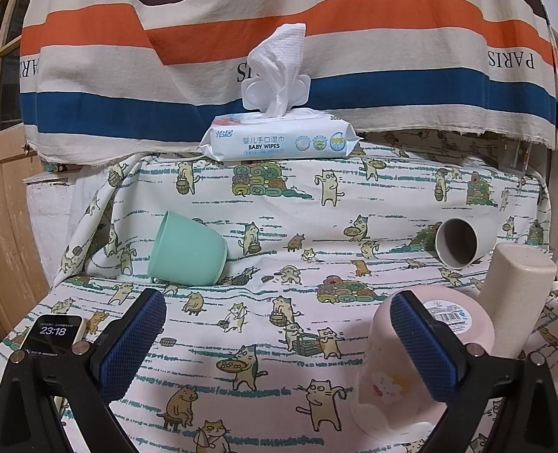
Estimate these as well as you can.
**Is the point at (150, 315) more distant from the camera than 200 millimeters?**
Nope

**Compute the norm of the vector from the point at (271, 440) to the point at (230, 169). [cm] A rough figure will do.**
Around 32 centimeters

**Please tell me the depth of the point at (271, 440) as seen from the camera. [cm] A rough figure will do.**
Around 14 centimeters

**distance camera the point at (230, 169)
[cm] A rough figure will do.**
Around 36 centimeters

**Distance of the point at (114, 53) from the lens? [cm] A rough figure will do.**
Around 26 centimeters

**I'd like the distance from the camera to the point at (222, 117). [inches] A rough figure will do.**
Around 15 inches

